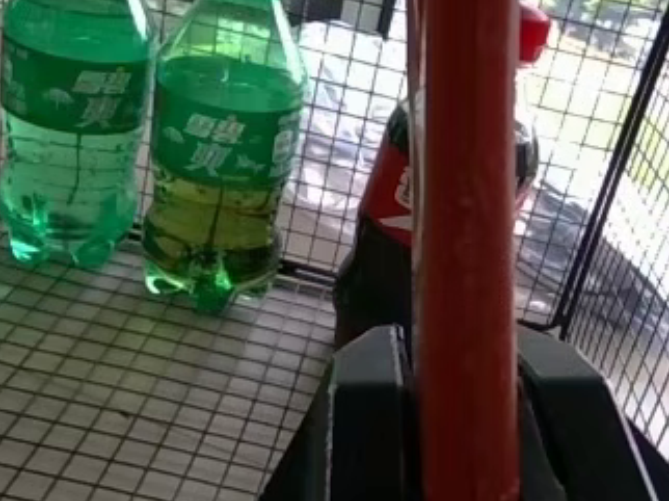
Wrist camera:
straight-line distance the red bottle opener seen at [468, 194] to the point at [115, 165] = 0.300 meters
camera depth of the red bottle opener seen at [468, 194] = 0.061 meters
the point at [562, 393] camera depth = 0.071 meters
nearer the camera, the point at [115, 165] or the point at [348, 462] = The point at [348, 462]
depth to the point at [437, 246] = 0.062 meters
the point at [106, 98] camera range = 0.328 meters
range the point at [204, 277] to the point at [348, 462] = 0.288 meters
